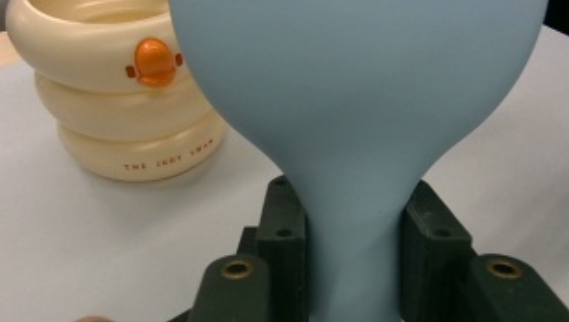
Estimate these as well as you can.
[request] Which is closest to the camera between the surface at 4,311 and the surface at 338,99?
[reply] surface at 338,99
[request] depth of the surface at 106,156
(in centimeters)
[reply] 23.0
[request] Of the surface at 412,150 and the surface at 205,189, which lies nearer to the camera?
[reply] surface at 412,150
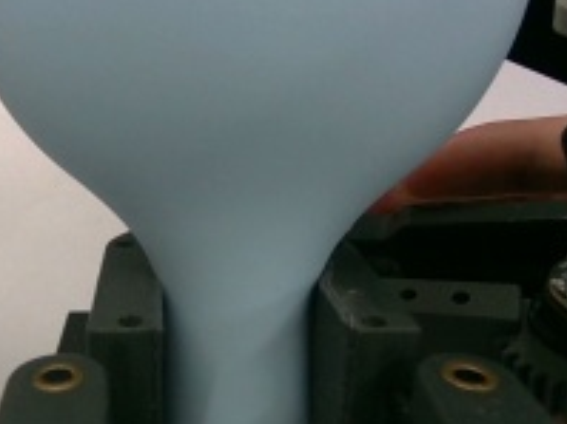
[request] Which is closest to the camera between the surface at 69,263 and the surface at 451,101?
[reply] surface at 451,101
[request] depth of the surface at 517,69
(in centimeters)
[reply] 44.2
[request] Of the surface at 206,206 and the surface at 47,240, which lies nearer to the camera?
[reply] surface at 206,206
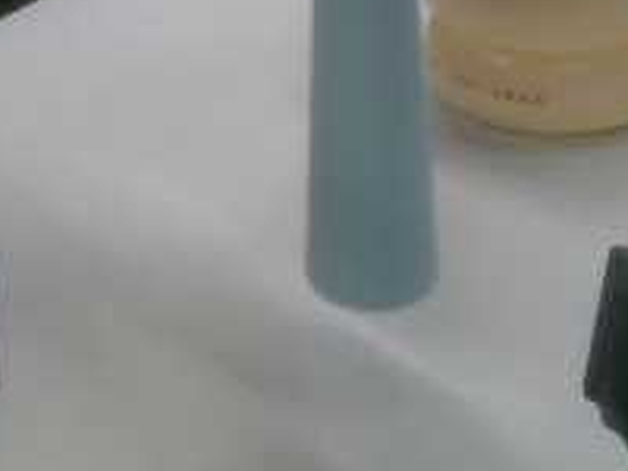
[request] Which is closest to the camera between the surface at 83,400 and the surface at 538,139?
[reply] surface at 83,400
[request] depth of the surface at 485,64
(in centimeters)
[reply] 24.3
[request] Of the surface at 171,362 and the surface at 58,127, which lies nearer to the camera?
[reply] surface at 171,362
